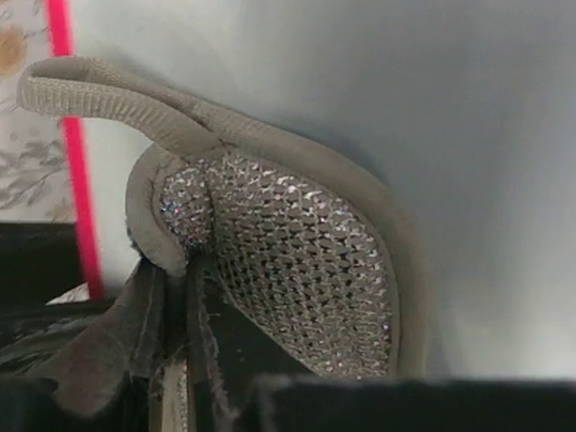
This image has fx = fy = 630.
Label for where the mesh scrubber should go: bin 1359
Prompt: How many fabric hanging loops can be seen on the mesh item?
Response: Just one.

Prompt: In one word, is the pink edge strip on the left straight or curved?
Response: Straight

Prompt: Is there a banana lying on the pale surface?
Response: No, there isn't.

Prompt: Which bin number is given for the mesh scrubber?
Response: The mesh scrubber should go in bin 1359.

Prompt: How far is the sponge at pixel (286, 257) from where the picture was taken?
Response: roughly 0.14 metres

